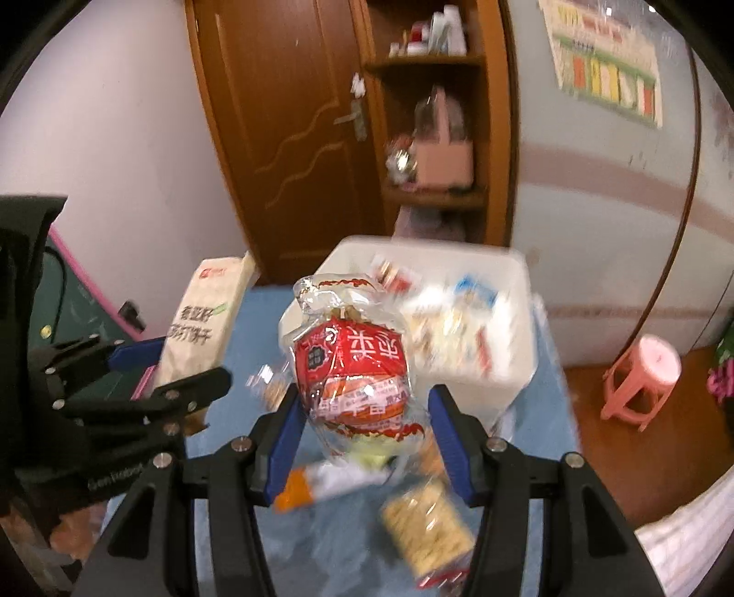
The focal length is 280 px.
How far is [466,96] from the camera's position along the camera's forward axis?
587mm

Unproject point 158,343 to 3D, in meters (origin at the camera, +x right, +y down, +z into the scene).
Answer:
(-0.145, 0.019, 0.155)

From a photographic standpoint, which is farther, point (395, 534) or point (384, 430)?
point (395, 534)

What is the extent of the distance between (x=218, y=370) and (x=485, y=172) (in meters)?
0.731

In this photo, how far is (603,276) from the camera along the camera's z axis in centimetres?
69.5

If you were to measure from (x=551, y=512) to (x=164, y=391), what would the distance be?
0.529 feet

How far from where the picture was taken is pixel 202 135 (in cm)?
104.1

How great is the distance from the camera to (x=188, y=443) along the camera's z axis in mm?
324

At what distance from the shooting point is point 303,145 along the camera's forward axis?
1.158m

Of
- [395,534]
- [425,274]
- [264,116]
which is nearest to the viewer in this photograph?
[395,534]

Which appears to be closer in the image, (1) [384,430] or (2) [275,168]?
(1) [384,430]

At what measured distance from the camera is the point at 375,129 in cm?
105.2

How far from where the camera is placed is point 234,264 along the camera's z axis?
0.171 m

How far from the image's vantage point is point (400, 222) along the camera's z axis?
1.125 m

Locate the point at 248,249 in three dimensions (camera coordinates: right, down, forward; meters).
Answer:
(-0.742, -0.418, 1.602)

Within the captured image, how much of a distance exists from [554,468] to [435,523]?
206 mm

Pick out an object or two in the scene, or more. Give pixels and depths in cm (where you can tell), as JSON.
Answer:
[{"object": "orange-and-white pack", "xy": [317, 486], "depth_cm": 26.0}, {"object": "red label", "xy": [356, 363], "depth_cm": 10.6}, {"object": "pink stool", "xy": [642, 372]}, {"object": "white bin", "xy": [513, 369], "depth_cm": 32.9}]

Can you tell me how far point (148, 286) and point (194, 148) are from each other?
0.730m
